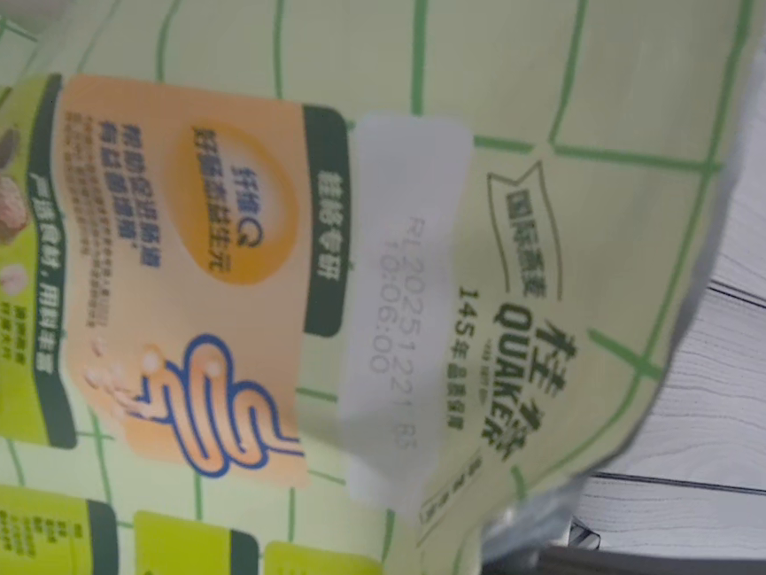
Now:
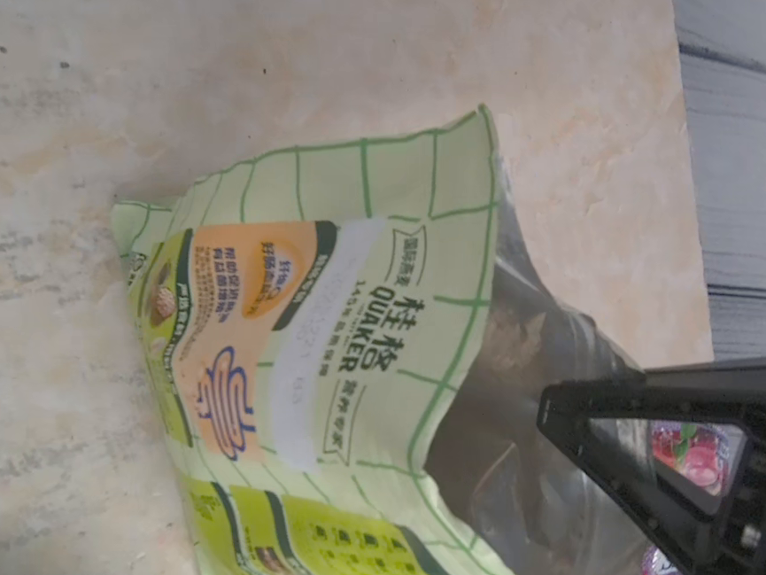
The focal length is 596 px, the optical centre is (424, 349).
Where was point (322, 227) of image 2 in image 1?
moved
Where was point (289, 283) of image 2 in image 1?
moved
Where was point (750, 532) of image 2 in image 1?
moved
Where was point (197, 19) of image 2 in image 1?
out of view
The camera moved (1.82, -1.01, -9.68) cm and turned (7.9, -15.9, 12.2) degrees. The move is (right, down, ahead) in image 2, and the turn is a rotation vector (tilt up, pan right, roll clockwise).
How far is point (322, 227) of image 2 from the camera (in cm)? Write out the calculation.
Same point in image 1: it moved, so can't triangulate
Depth by eye ≈ 15.3 cm
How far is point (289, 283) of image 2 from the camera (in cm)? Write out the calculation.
Same point in image 1: it moved, so can't triangulate
Depth by eye ≈ 15.6 cm
